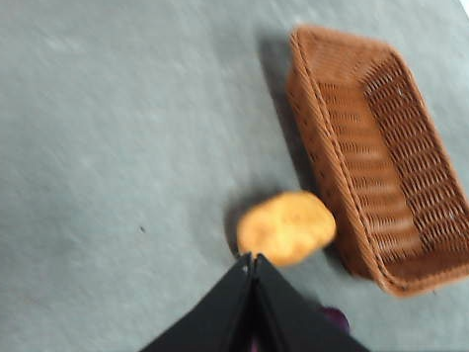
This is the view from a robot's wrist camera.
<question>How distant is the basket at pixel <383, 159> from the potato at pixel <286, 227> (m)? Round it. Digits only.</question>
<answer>0.24</answer>
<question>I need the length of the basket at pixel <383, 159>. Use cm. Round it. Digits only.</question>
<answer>28</answer>
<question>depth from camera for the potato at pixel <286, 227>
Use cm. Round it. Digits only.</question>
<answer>35</answer>
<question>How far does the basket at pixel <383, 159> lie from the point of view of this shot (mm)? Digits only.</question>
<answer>541</answer>
